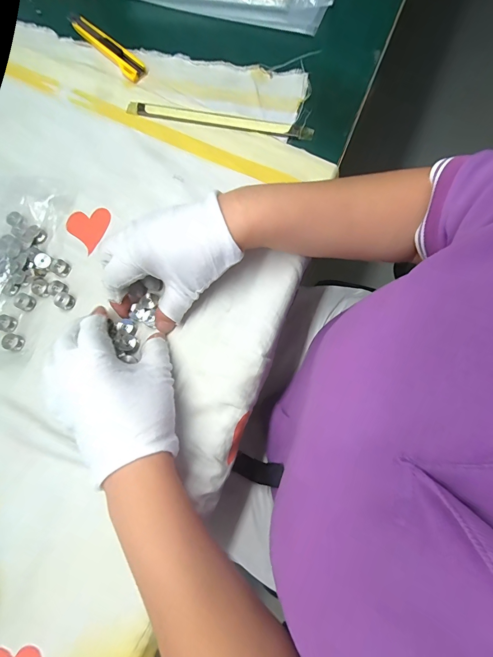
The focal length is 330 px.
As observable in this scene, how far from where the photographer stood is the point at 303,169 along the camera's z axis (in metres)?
0.332

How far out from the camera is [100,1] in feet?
1.346

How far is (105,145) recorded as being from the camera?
355 millimetres

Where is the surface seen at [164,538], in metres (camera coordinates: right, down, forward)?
(-0.052, 0.133, 0.209)

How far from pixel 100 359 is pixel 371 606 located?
0.700 feet

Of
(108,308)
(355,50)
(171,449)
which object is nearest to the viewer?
(171,449)

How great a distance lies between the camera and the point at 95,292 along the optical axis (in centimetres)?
30.7

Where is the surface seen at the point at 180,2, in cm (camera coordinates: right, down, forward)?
(-7.6, -38.0, 39.1)

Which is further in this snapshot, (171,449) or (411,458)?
(171,449)

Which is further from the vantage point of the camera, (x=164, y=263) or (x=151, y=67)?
(x=151, y=67)

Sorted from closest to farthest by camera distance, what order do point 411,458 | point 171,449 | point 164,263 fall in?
point 411,458 < point 171,449 < point 164,263

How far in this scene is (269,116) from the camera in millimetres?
348

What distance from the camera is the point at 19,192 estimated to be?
345 millimetres

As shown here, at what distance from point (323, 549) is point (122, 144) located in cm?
40.1

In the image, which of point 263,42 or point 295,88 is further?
point 263,42

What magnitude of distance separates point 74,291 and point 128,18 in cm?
36.2

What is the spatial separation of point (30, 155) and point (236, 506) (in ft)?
1.482

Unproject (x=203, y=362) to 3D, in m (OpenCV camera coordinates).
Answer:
(-0.037, 0.030, 0.289)

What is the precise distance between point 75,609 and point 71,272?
0.277 meters

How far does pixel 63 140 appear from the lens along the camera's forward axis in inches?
14.21

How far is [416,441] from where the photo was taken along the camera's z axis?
166mm

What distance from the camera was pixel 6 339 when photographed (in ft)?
0.985

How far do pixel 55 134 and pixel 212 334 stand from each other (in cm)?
28.5
